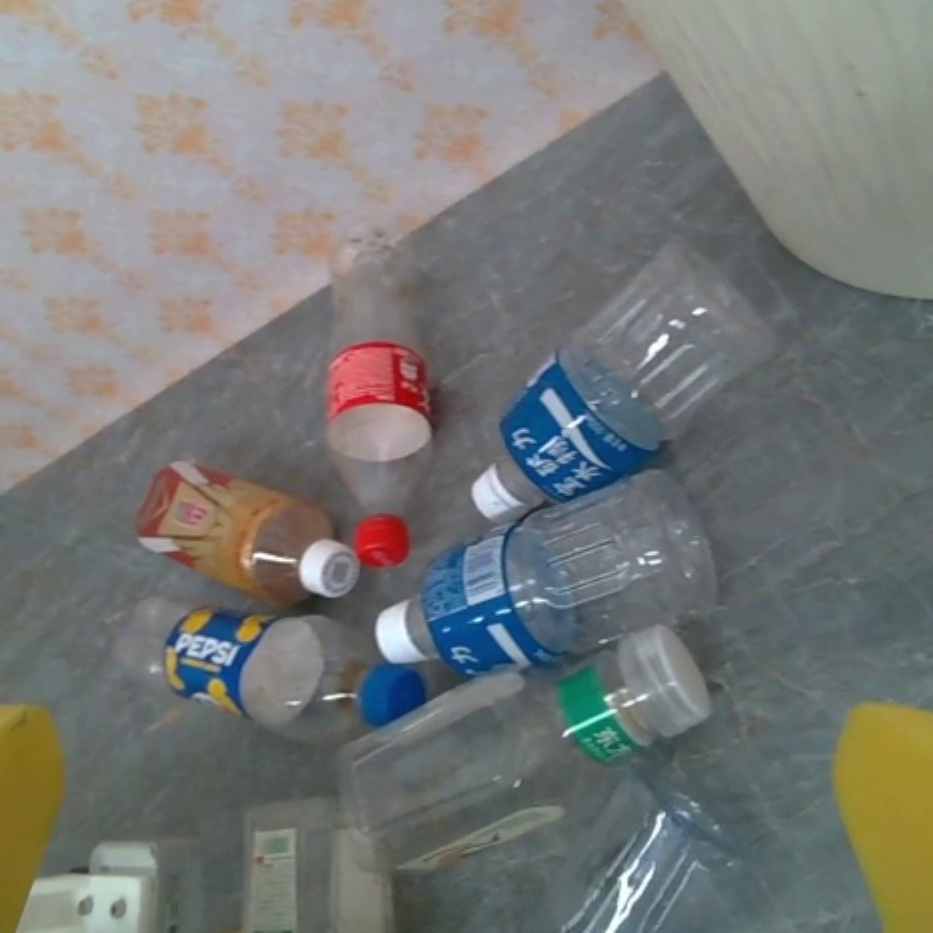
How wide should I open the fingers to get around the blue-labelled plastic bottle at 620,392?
around 6.5 centimeters

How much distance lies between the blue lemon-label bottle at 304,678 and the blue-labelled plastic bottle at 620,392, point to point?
around 21.5 centimeters

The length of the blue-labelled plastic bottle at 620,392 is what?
around 16.0 centimeters

